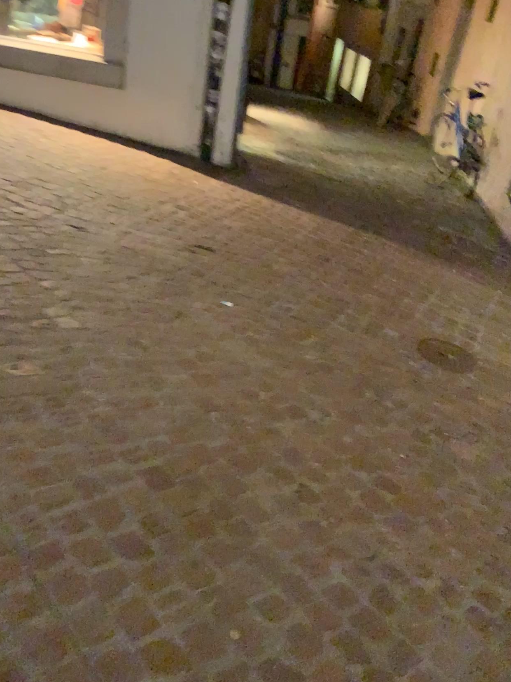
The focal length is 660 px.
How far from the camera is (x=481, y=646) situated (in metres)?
1.74

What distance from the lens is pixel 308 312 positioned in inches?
133

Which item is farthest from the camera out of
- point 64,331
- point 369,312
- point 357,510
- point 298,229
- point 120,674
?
point 298,229

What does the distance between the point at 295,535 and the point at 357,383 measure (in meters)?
1.05

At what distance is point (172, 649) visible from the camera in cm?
147

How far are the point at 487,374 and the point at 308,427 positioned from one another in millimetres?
1233

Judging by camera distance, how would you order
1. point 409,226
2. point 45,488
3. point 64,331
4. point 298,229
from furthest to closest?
point 409,226 → point 298,229 → point 64,331 → point 45,488

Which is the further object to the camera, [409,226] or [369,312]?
[409,226]

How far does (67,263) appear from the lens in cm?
319

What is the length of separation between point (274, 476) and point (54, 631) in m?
0.88

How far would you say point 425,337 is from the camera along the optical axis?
11.3 ft

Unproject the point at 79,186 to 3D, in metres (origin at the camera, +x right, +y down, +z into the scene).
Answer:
(-1.14, -1.01, 4.22)

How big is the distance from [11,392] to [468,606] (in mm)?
1533

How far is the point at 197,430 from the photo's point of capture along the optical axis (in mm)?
2247

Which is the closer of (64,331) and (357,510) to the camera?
(357,510)

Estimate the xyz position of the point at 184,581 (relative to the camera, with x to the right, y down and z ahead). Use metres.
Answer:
(-0.18, 0.60, 1.66)

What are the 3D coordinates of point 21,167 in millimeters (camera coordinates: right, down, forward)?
(-1546, -1143, 4269)

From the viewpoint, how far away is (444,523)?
216 centimetres

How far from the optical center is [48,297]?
283cm

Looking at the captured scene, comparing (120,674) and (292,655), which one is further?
(292,655)

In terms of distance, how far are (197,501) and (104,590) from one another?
435 millimetres

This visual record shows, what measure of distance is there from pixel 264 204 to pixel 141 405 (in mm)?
2712

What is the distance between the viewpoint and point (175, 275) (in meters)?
3.38
